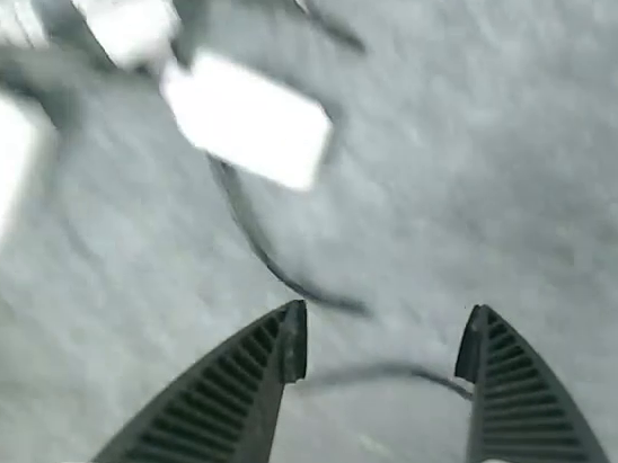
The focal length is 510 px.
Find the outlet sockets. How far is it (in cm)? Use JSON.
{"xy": [247, 118], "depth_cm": 18.9}
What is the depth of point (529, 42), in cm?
21.7
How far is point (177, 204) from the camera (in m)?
0.21
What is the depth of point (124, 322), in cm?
21.2
